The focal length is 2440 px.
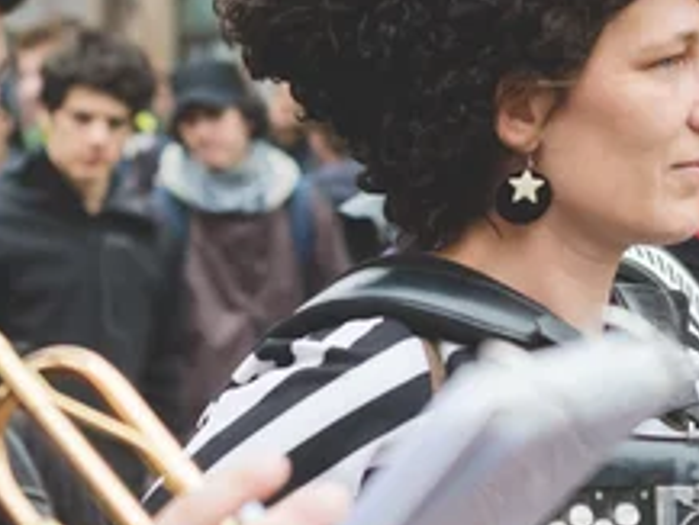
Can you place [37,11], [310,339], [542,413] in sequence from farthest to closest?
[37,11], [310,339], [542,413]

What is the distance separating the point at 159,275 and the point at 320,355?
499cm

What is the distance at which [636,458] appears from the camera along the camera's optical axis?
250 centimetres

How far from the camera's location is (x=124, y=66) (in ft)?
24.5

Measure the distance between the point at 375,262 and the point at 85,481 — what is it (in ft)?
3.15

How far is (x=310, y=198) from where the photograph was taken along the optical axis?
807 centimetres

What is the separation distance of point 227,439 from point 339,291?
0.22 m

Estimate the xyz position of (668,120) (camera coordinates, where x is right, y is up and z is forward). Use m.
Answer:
(0.35, 0.16, 2.66)

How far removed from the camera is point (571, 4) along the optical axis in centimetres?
262

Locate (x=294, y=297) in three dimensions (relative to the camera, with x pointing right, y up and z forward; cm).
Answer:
(-17, -11, 779)

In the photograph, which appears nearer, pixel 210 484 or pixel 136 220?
pixel 210 484

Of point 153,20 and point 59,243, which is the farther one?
point 153,20

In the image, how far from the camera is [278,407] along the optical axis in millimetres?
2514

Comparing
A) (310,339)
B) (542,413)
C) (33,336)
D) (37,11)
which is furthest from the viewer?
(37,11)

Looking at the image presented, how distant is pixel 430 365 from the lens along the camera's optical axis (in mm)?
2539

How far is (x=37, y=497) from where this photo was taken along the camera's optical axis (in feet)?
6.70

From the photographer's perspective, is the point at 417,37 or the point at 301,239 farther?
the point at 301,239

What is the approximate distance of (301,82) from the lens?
9.11 ft

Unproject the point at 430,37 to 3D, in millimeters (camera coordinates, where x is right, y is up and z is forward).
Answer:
(88, 246, 2663)

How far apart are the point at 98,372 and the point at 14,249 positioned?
532 cm

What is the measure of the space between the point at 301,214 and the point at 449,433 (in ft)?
21.5

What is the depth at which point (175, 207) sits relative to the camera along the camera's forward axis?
7.87 meters

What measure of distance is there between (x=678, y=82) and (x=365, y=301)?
0.43 meters
